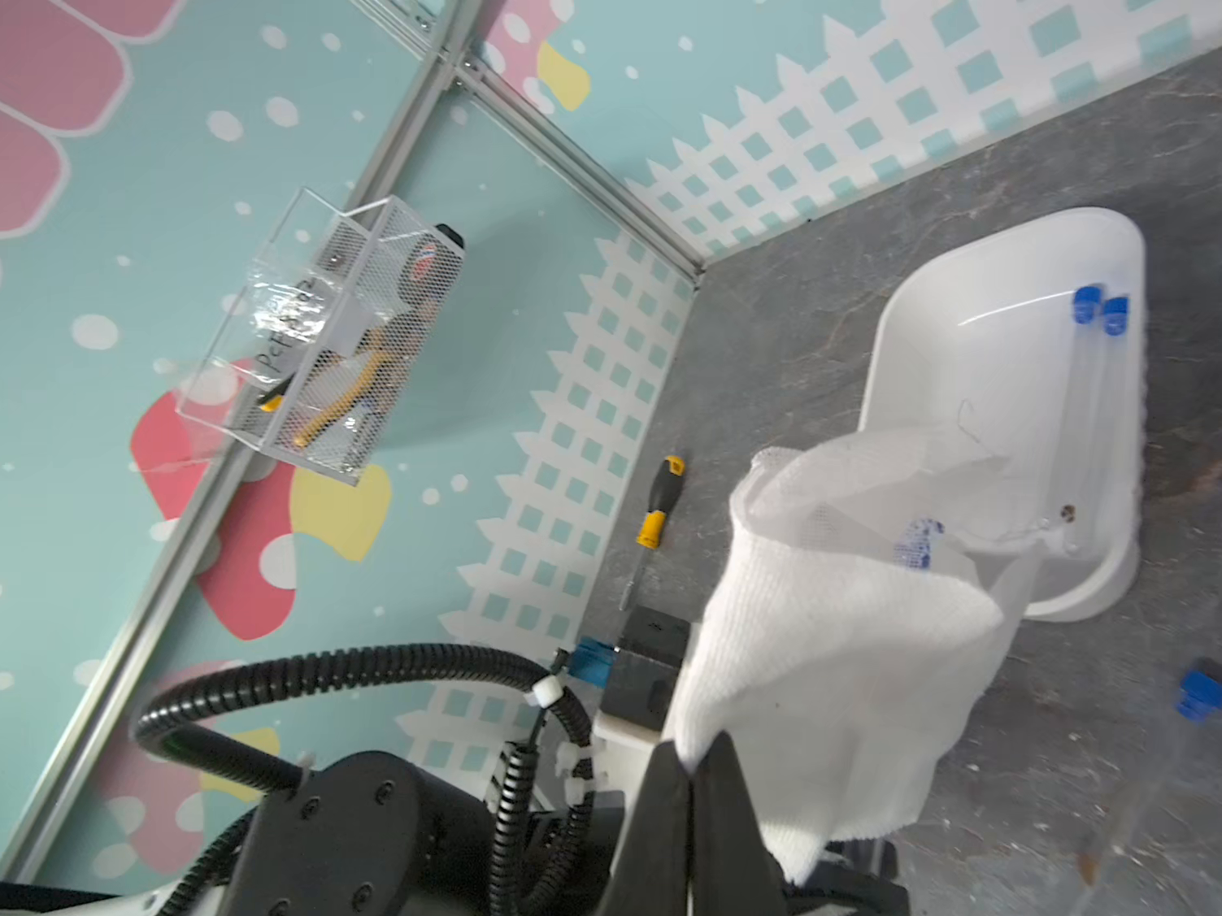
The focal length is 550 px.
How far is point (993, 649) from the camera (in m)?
0.127
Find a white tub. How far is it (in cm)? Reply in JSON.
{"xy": [976, 353], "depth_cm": 43.0}
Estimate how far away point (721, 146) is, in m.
0.691
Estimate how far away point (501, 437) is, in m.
0.741
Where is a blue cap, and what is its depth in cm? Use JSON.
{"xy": [1085, 302], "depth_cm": 37.1}
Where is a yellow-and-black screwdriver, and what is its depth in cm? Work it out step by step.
Location: (673, 472)
Edges: (626, 609), (677, 456)
Size in pixels = √((677 - 626)² + (609 - 456)²) = 161 px
Actual size ≈ 18.4 cm
Depth = focal length · actual size / size in pixels = 550 · 18.4 / 161 = 62.9 cm
